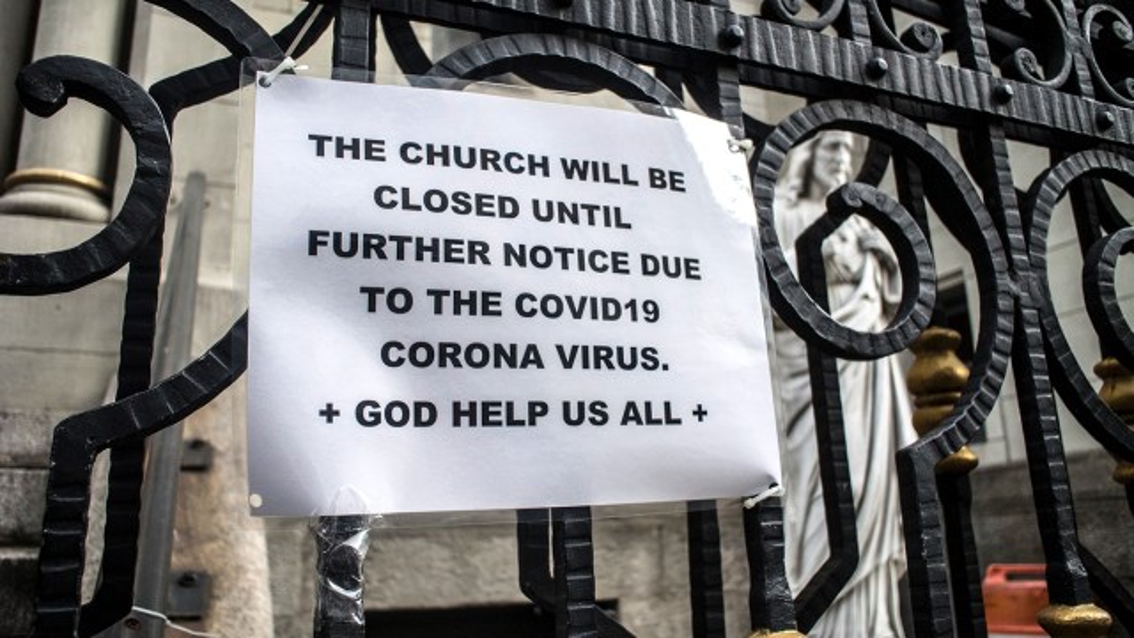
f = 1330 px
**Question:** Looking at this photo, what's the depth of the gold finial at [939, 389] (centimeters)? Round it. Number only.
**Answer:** 85

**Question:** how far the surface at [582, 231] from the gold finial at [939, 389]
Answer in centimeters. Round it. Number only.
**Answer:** 31

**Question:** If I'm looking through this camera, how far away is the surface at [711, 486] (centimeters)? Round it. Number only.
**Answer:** 66

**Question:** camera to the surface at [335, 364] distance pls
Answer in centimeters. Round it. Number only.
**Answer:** 60

